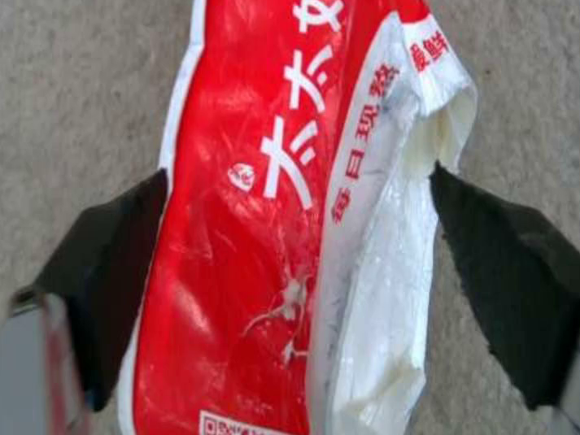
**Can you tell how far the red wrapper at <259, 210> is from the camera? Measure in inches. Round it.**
Approximately 5 inches.

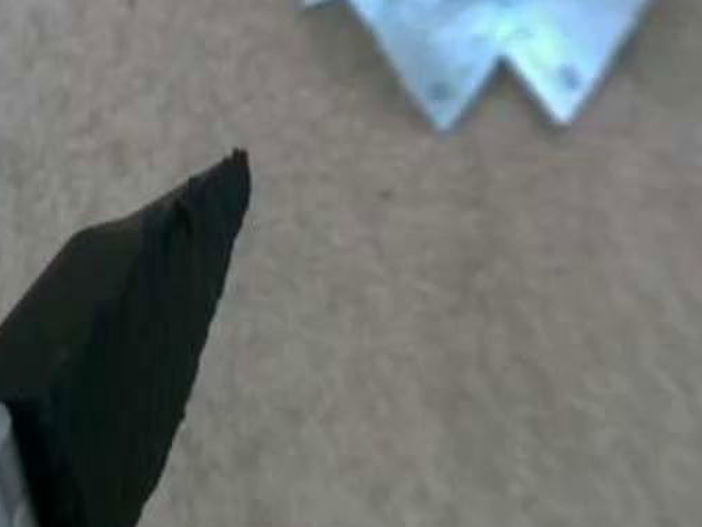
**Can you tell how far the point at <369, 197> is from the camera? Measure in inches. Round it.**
Approximately 9 inches.

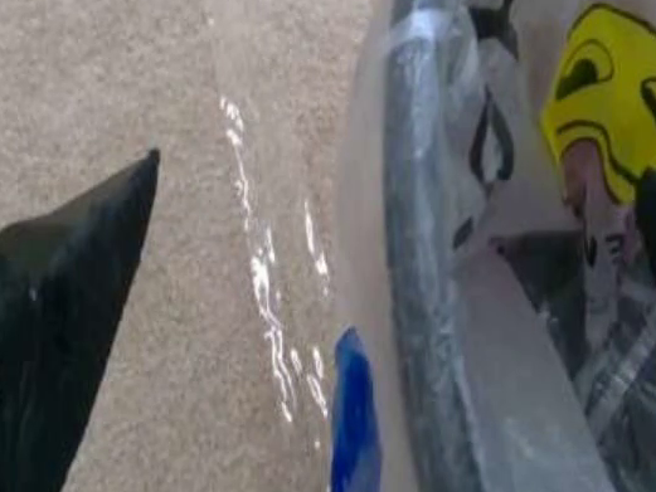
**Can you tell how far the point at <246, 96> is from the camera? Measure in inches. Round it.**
Approximately 15 inches.

